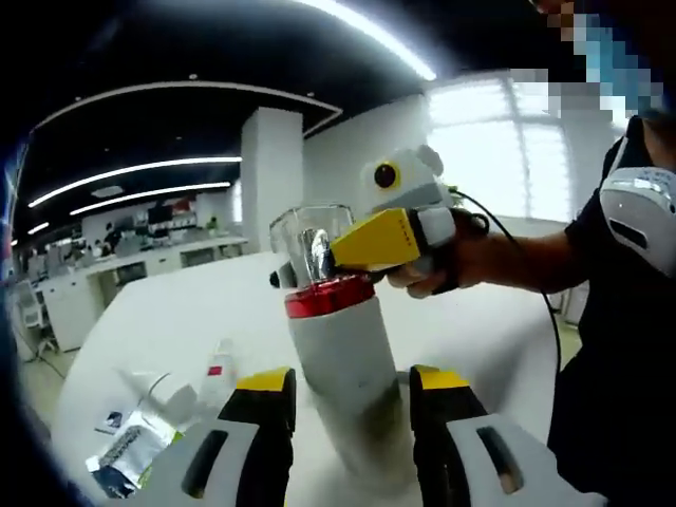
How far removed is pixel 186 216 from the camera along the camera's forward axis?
440.3cm

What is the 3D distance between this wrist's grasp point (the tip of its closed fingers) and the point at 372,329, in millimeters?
40

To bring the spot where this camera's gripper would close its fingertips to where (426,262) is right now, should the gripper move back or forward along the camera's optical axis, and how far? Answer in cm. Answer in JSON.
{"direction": "forward", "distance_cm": 3.1}

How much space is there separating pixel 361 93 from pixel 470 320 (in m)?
3.427

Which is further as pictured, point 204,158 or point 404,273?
point 204,158

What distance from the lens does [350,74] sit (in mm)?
2052

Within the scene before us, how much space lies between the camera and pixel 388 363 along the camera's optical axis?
96 millimetres

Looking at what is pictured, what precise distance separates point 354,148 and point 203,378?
3605 mm

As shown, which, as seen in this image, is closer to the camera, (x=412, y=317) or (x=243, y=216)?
(x=412, y=317)

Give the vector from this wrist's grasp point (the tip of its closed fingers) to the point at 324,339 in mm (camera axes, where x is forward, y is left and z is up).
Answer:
(-36, 7, 21)

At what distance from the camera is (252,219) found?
2763 millimetres

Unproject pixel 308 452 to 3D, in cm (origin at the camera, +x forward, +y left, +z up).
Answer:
(12.3, 3.0, -13.8)

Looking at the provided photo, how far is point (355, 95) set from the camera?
2.599m

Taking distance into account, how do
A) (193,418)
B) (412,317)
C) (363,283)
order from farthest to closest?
(412,317) > (193,418) > (363,283)

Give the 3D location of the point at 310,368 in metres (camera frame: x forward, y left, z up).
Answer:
(0.094, 0.018, -0.046)

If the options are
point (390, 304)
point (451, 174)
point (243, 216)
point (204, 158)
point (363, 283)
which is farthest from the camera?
point (204, 158)

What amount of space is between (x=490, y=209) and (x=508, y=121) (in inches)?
43.09

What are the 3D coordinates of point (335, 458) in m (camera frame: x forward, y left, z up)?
(0.117, 0.010, -0.138)

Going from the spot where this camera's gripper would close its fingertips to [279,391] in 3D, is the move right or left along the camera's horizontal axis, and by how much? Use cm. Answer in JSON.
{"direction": "left", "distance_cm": 2.6}

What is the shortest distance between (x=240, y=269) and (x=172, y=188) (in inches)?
217.48

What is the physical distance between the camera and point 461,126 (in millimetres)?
2041

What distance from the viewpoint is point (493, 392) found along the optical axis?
158 mm

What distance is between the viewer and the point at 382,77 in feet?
6.986

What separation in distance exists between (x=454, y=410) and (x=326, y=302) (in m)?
0.065

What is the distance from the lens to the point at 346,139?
3.251m

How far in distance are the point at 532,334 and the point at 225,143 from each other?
194.24 inches
